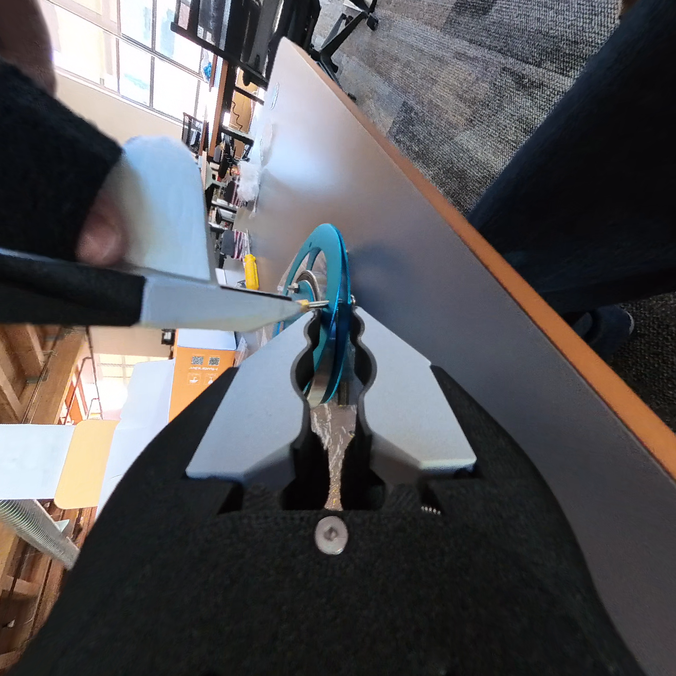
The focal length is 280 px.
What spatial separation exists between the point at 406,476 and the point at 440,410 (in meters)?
0.022

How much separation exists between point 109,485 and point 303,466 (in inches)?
37.24

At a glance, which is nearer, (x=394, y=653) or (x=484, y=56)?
(x=394, y=653)

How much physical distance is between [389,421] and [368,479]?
0.309 ft

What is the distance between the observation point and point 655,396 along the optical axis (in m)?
0.576

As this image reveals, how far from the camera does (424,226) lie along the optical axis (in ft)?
0.465

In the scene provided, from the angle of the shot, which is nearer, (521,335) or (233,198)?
(521,335)

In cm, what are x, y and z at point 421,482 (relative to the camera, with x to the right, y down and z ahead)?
(1.9, 3.2, 6.3)

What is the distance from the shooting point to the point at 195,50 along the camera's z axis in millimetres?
4289

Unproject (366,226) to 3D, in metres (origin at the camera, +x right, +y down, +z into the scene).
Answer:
(0.019, -0.073, 0.185)

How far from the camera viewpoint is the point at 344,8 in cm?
203.5

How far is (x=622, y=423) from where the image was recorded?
7.4 centimetres

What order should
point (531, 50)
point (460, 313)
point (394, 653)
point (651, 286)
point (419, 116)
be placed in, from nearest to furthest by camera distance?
point (394, 653)
point (460, 313)
point (651, 286)
point (531, 50)
point (419, 116)

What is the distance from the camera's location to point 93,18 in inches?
150.76

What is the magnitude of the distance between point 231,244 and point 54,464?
119.3 cm

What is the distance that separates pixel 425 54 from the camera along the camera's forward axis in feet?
4.194

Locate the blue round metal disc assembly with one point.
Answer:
[324,278]

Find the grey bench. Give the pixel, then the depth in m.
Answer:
[457, 292], 0.121 m

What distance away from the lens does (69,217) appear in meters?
0.071
